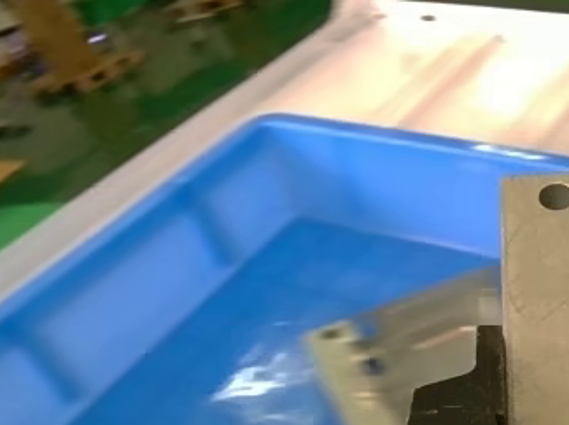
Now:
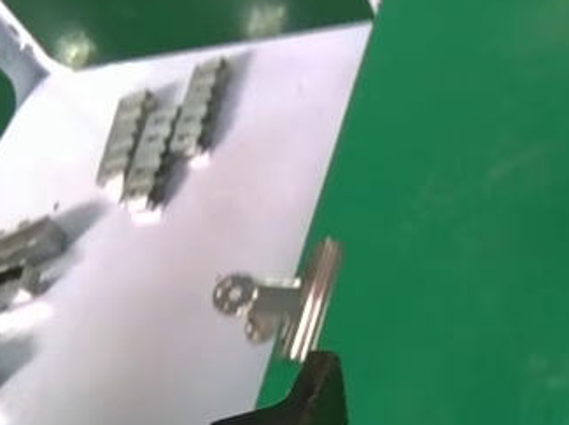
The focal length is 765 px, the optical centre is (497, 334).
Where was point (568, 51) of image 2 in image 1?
out of view
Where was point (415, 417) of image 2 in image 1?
out of view
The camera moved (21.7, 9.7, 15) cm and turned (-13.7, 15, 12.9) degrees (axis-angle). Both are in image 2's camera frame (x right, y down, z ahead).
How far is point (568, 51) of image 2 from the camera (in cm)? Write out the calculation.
In image 1: out of view, so can't triangulate
Estimated depth ≈ 45.9 cm
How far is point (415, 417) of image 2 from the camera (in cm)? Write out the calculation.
In image 1: out of view, so can't triangulate
Estimated depth ≈ 34.8 cm
